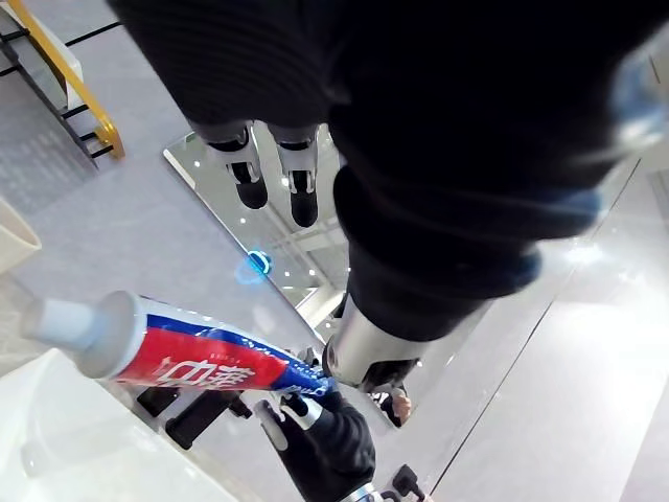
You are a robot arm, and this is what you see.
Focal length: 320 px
Prompt: Which is nearest the camera out of point x=156, y=343 and point x=214, y=434? Reply in plain English.
Response: Point x=156, y=343, it seems.

Prompt: From the camera's point of view, which is nearer: point x=337, y=96 or point x=441, y=388? Reply in plain English.
Response: Point x=337, y=96.

Prompt: Estimate how far from the lens point x=281, y=389 is. Reply in plain English.
Response: Looks like 21.7 cm.

